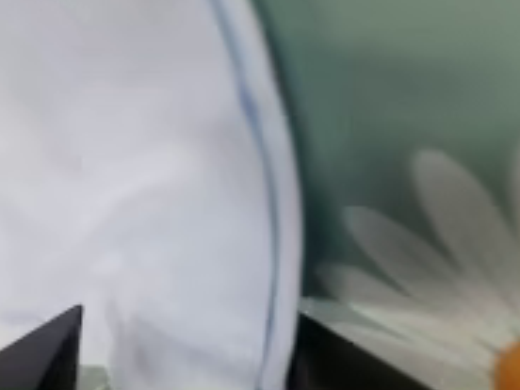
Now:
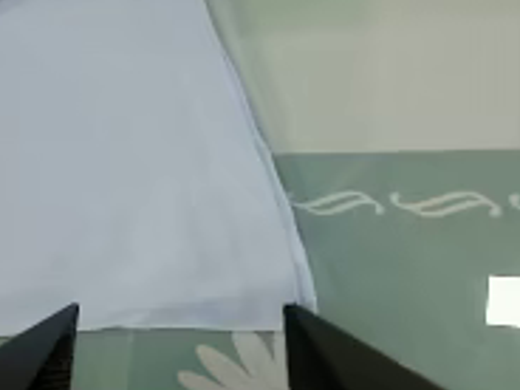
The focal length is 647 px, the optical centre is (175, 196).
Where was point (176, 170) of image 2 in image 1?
out of view
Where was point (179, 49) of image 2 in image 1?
out of view
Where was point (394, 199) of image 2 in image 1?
out of view
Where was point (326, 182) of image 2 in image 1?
out of view
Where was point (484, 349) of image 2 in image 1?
out of view
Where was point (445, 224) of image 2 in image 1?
out of view
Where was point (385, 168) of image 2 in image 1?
out of view
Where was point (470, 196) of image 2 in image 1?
out of view
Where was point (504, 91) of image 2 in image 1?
out of view
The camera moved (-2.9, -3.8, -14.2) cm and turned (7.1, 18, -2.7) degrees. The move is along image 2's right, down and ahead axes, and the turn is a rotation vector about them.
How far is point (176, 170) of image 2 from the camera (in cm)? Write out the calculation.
Same point in image 1: out of view, so can't triangulate
Depth ≈ 24.6 cm
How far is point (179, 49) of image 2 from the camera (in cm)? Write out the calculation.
Same point in image 1: out of view, so can't triangulate
Depth ≈ 22.1 cm
